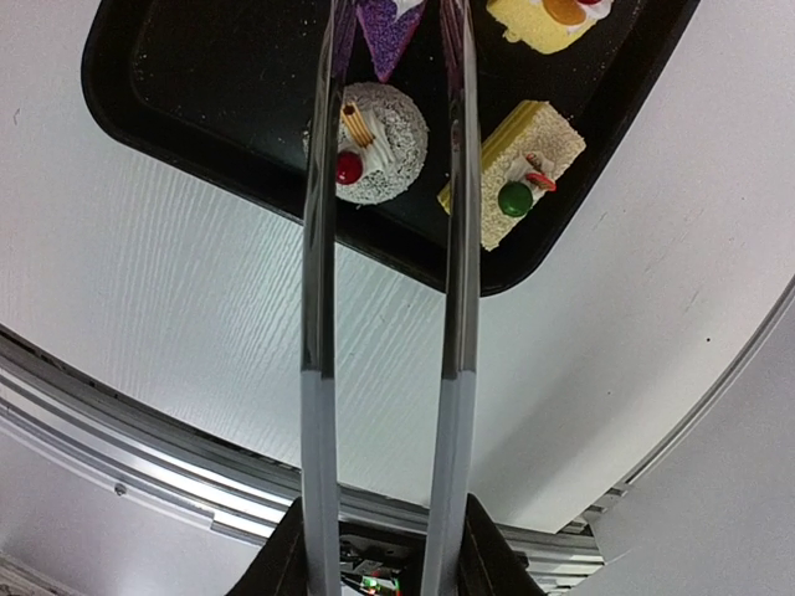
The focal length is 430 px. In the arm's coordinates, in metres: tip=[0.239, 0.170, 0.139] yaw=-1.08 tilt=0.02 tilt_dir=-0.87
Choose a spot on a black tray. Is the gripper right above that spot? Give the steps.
Black tray: at (200, 83)
Spot straight below the gripper: (378, 276)
Gap right in the image ≈ -0.084 m
Gap up in the image ≈ 0.105 m
Image right, in the arm's axes = (cos(yaw), sin(yaw)) = (cos(-1.08), sin(-1.08)) = (0.471, -0.882)
Image up, in the arm's axes = (-sin(yaw), cos(yaw)) = (0.882, 0.471)
Move = gap right × image right + gap up × image up = -0.084 × (0.471, -0.882) + 0.105 × (0.882, 0.471) = (0.053, 0.124) m
Goal = tip + move = (0.239, 0.170) + (0.053, 0.124) = (0.292, 0.294) m
Distance to move = √(0.053² + 0.124²) = 0.135 m
Lined up (within 0.02 m)? 0.135 ≥ 0.02, so no
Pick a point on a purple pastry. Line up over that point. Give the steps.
Purple pastry: at (390, 21)
Spot straight below the gripper: (378, 276)
Gap right in the image ≈ 0.006 m
Gap up in the image ≈ 0.122 m
Image right, in the arm's axes = (cos(yaw), sin(yaw)) = (cos(-1.08), sin(-1.08)) = (0.471, -0.882)
Image up, in the arm's axes = (-sin(yaw), cos(yaw)) = (0.882, 0.471)
Move = gap right × image right + gap up × image up = 0.006 × (0.471, -0.882) + 0.122 × (0.882, 0.471) = (0.110, 0.052) m
Goal = tip + move = (0.239, 0.170) + (0.110, 0.052) = (0.349, 0.222) m
Distance to move = √(0.110² + 0.052²) = 0.122 m
Already lined up (within 0.02 m)? 0.122 ≥ 0.02, so no
